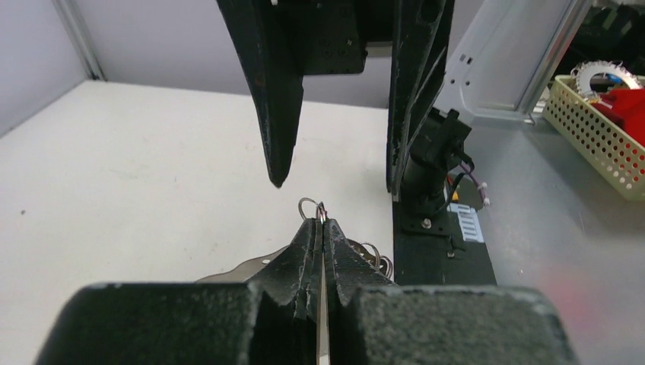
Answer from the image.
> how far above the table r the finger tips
approximately 0.249 meters
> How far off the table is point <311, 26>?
approximately 0.305 meters
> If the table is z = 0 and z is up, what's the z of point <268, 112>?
approximately 0.280 meters
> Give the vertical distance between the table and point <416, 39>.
approximately 0.318 meters
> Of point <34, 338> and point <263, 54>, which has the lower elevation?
point <34, 338>
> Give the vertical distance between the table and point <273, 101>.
approximately 0.282 meters
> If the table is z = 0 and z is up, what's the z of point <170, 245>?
approximately 0.000 meters
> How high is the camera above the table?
approximately 0.365 meters
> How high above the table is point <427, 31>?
approximately 0.321 meters
